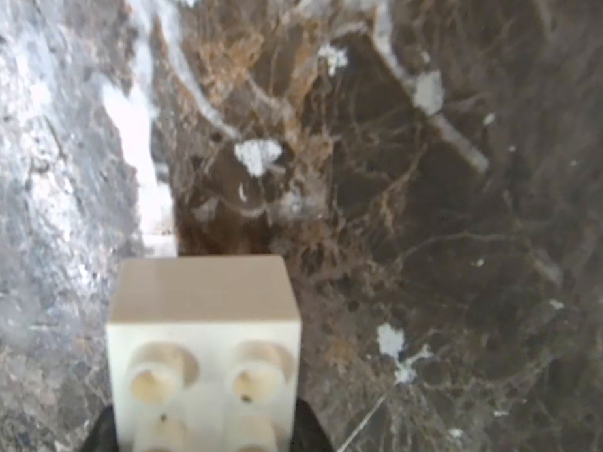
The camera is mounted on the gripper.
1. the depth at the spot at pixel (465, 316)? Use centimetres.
13.4 centimetres
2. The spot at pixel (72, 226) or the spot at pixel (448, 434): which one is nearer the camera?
The spot at pixel (72, 226)
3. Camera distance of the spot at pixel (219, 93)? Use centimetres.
9.3 centimetres
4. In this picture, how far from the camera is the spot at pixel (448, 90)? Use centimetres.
10.5 centimetres
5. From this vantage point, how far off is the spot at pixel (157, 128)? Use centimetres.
9.3 centimetres
